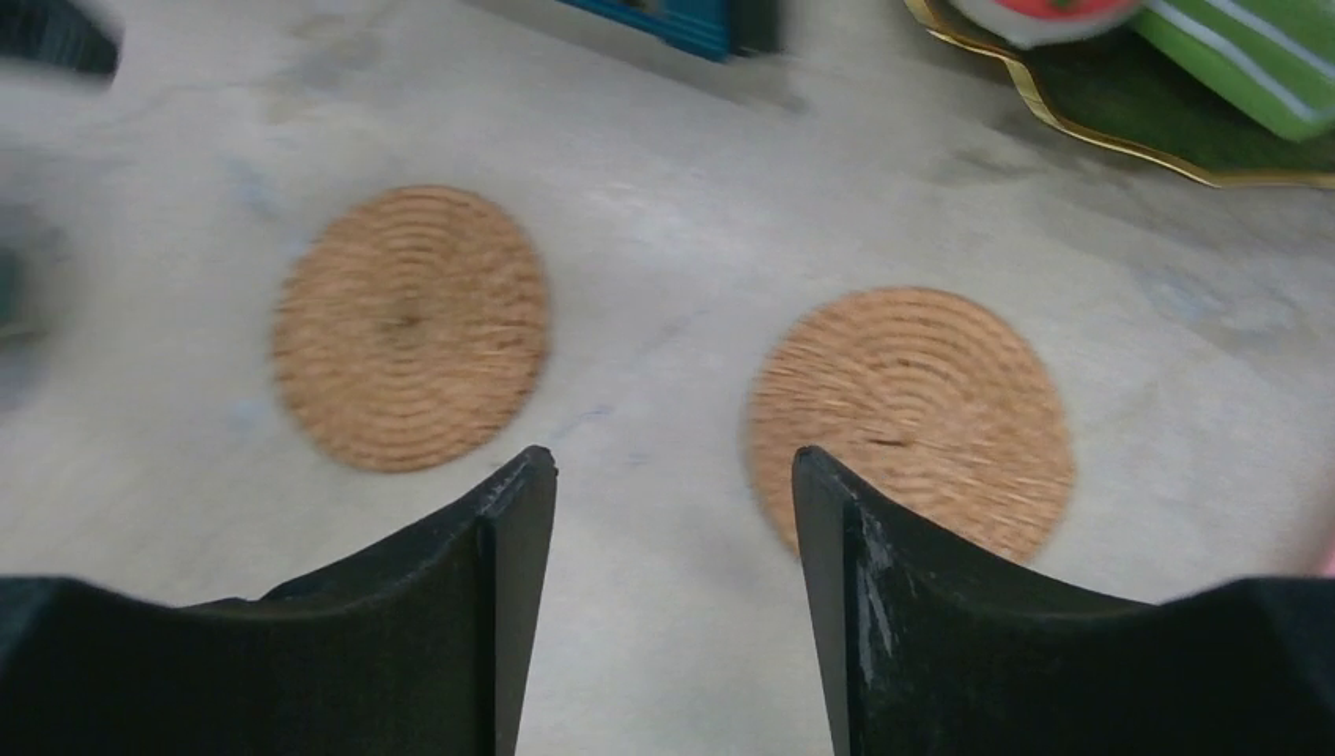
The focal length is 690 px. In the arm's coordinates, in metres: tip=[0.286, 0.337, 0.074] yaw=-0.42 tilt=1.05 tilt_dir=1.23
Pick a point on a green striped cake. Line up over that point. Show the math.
Green striped cake: pixel (1246, 49)
Where the gripper would land: (707, 471)
Gap right in the picture ≈ 0.156 m
Gap up in the picture ≈ 0.116 m
Picture right, in the arm's axes = (cos(yaw), sin(yaw)) = (cos(-0.42), sin(-0.42)) = (0.913, -0.408)
Picture up, in the arm's axes = (-sin(yaw), cos(yaw)) = (0.408, 0.913)
Move = gap right × picture right + gap up × picture up = 0.156 × (0.913, -0.408) + 0.116 × (0.408, 0.913) = (0.190, 0.042) m
New position = tip + move = (0.286, 0.337) + (0.190, 0.042) = (0.476, 0.379) m
Distance to move = √(0.190² + 0.042²) = 0.195 m
Lined up before moving (within 0.02 m)? 0.195 ≥ 0.02, so no
